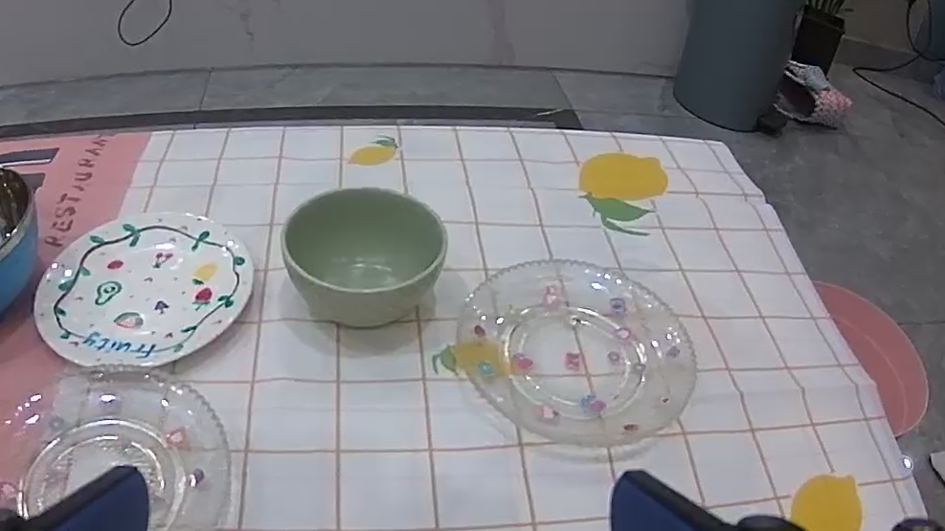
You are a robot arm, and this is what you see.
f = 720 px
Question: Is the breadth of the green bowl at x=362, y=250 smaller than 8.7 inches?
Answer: Yes.

